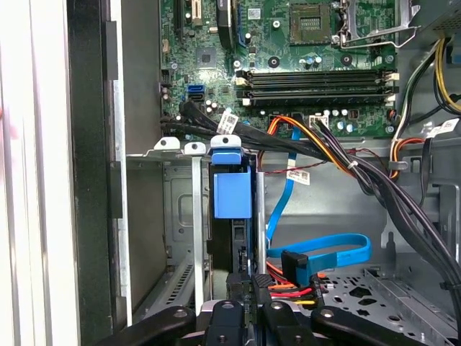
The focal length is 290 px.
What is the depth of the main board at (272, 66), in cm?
29.9
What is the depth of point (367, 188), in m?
0.243
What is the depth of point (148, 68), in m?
0.263
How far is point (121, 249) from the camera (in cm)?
16.0
